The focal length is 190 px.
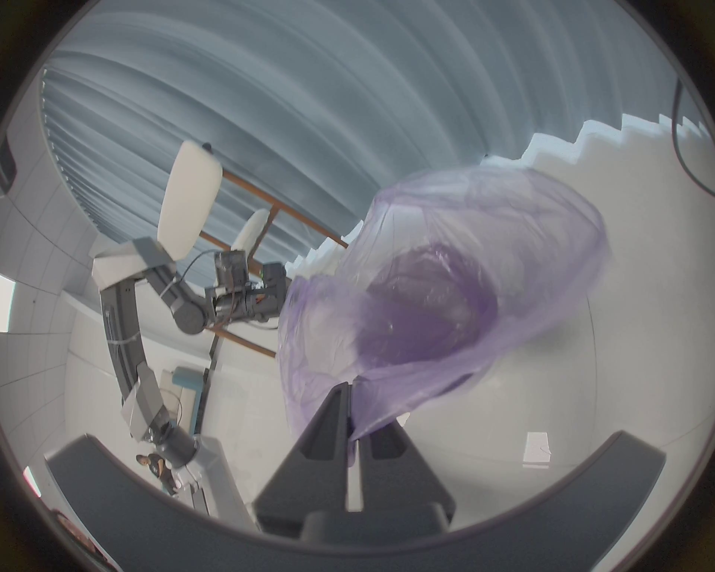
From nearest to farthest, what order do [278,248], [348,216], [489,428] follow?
[489,428] < [348,216] < [278,248]

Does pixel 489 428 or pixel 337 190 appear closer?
pixel 489 428

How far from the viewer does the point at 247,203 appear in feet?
2.793

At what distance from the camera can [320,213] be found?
2.760ft

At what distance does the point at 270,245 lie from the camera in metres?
1.141

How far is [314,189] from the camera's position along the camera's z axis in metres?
0.755

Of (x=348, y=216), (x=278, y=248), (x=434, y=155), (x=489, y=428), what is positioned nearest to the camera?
(x=489, y=428)

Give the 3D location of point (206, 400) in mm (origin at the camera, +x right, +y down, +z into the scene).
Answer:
(-2418, 1834, 2328)

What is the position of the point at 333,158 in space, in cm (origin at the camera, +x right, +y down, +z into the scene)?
(-8.7, -47.1, 63.3)

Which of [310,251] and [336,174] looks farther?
[310,251]

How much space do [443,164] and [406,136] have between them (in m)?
0.159

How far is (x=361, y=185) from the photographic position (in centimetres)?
72.1

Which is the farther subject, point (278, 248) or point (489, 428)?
point (278, 248)

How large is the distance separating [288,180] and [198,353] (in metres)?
3.345

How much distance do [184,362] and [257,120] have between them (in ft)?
11.620

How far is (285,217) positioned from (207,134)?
1.732ft

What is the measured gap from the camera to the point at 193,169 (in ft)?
1.420

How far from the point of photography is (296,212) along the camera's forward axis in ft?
2.415

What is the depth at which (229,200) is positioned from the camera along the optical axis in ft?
2.731

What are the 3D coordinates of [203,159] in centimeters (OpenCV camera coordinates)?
(-45.4, -37.5, 41.0)

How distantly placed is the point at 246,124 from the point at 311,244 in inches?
27.72

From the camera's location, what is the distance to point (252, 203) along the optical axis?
0.847m

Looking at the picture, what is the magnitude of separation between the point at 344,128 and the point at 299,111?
0.196 meters
